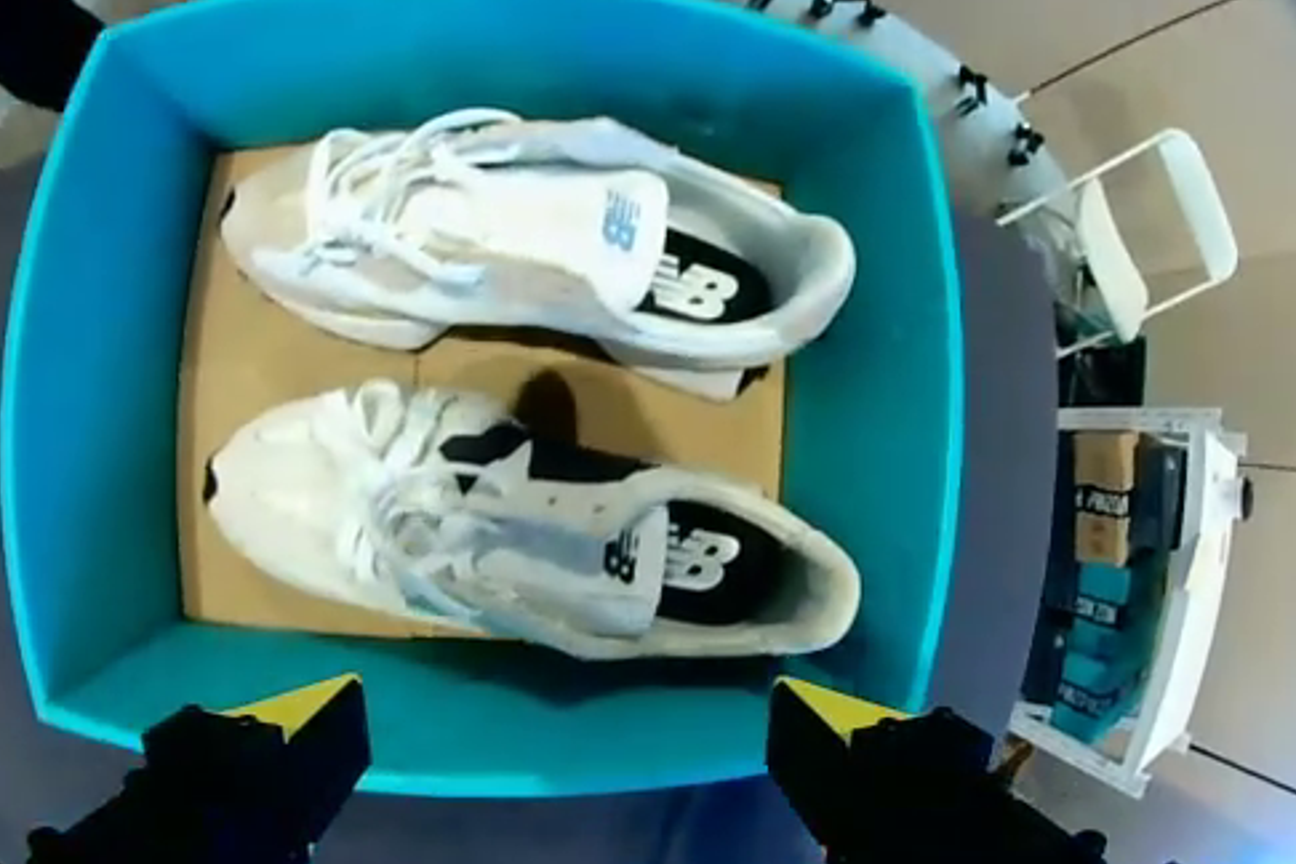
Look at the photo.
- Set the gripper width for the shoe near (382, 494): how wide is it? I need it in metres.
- approx. 0.076 metres
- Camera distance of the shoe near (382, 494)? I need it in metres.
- approx. 0.199 metres
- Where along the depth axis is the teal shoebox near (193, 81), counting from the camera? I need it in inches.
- approx. 6.9 inches
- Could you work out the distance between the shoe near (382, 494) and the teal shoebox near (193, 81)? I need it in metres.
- approx. 0.233 metres
